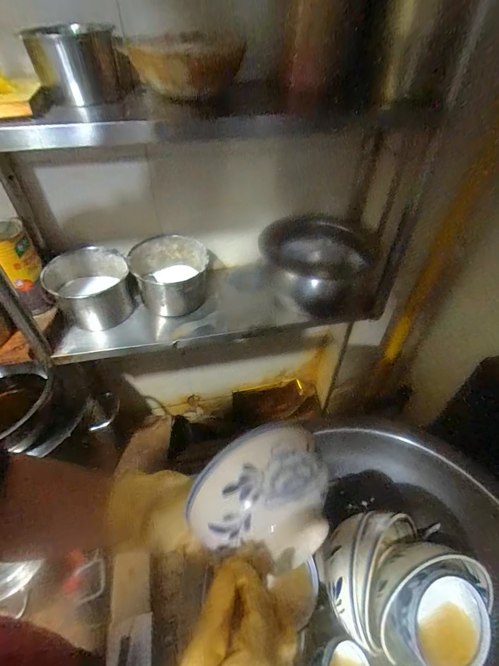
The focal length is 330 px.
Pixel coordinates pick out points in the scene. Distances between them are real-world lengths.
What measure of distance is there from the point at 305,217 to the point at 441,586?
75.6cm

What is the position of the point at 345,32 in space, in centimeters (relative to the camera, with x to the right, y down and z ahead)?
(13.9, -43.7, 48.0)

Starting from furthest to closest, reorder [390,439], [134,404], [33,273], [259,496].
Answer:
[134,404]
[33,273]
[390,439]
[259,496]

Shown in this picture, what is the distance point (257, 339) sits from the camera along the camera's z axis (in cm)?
114.5

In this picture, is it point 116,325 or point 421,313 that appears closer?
point 116,325

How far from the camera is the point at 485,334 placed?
93.6 cm

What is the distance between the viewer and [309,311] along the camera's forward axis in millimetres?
759

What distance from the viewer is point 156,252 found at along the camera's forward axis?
0.83 m

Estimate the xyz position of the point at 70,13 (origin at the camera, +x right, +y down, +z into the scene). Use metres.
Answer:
(-0.281, -0.501, 0.519)

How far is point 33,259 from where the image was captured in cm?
69.4

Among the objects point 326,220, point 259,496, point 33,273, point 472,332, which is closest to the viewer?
point 259,496

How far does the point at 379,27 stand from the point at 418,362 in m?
0.88

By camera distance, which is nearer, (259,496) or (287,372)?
(259,496)

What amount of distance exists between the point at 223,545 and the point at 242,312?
1.747 feet

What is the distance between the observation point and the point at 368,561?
0.48 m

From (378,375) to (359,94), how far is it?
33.71 inches

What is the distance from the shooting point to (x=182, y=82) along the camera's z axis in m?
0.52

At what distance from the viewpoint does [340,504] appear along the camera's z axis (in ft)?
2.03

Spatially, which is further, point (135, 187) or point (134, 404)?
point (134, 404)

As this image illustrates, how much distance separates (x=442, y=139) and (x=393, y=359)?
0.67 m

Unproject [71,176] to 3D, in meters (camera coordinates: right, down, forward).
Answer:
(-0.377, -0.331, 0.700)

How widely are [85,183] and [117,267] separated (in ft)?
0.63

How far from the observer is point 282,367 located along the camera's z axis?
1.27 metres
